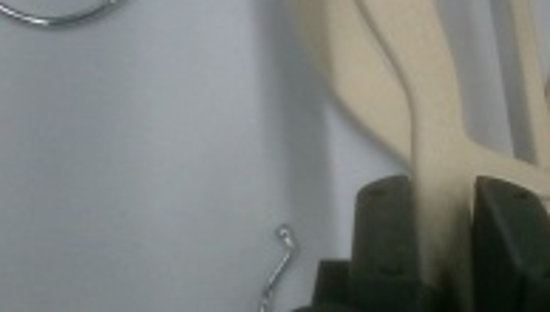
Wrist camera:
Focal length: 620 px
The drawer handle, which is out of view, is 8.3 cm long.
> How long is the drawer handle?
The drawer handle is 8.3 cm long.
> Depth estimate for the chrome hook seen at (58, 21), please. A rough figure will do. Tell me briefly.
Estimated at 18 centimeters.
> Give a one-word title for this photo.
Gripping
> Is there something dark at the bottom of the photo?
Yes, dark gripper-like parts.
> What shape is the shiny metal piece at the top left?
A curved arc
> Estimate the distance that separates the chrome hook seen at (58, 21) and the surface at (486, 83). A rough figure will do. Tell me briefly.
Roughly 12 centimeters in a straight line.
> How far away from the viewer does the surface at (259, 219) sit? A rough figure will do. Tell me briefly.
17 centimeters or so.
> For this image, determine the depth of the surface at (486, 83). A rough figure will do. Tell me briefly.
Approximately 18 centimeters.
